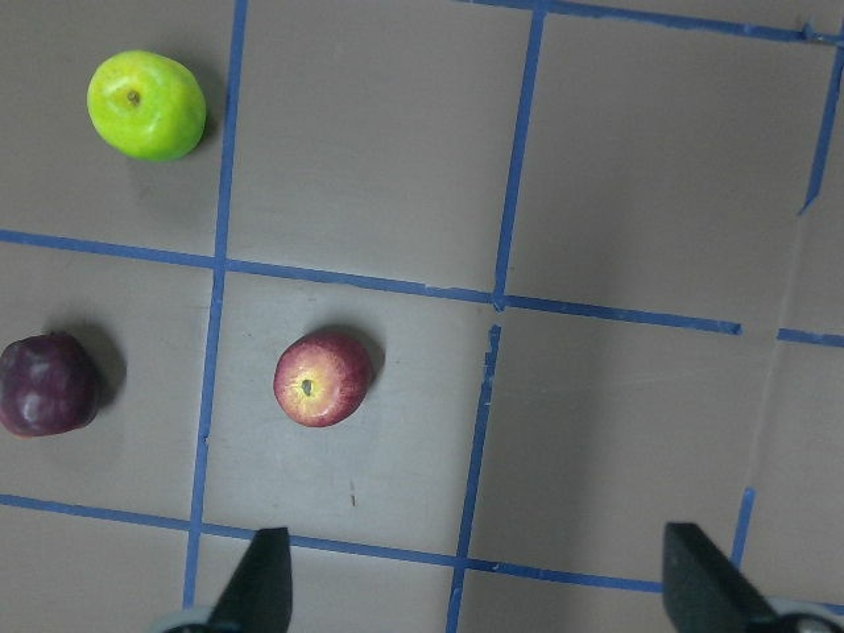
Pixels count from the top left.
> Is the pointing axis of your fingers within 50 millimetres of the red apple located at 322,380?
Nope
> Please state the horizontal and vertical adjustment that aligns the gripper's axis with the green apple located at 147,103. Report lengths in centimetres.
left by 21.6; up by 18.0
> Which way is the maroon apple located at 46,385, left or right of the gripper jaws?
left
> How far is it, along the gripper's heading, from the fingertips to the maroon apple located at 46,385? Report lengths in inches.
12.2
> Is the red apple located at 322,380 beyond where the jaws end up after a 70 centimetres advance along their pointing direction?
Nope
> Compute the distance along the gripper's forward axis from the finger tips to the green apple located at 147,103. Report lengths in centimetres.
30.2
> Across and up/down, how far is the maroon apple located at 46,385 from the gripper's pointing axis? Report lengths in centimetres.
left by 31.0; down by 3.0
